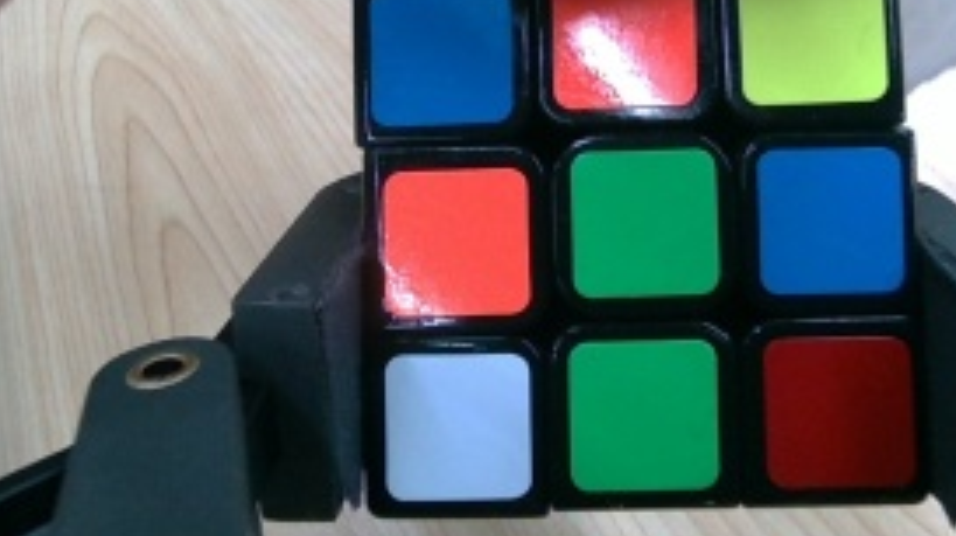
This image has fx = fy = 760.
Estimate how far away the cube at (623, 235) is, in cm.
8.2
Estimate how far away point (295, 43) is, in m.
0.287
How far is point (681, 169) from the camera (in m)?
0.082
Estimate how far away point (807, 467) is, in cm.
8.1
